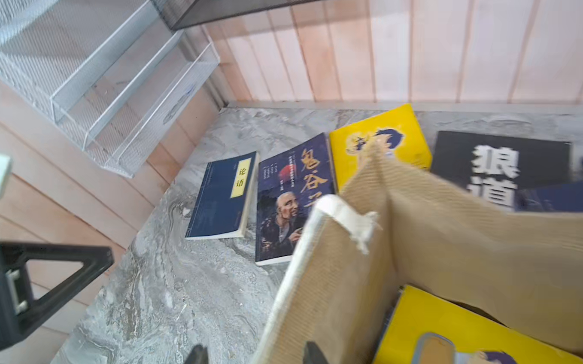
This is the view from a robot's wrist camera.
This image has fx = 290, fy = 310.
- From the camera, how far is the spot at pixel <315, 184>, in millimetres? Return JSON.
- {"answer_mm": 515}
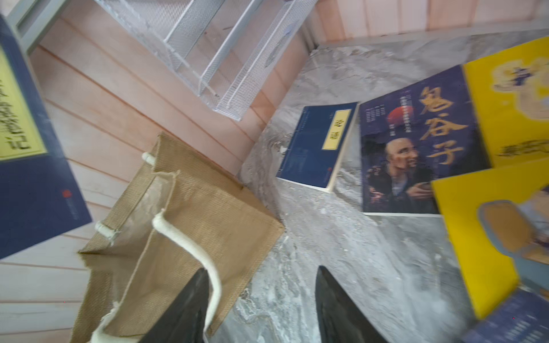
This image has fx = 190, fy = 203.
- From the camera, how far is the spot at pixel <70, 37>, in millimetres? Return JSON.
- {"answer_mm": 310}
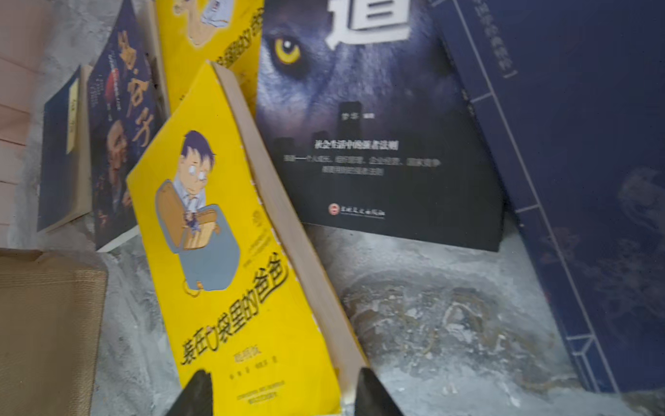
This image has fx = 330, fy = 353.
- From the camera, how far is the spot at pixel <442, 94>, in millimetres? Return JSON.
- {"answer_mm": 170}
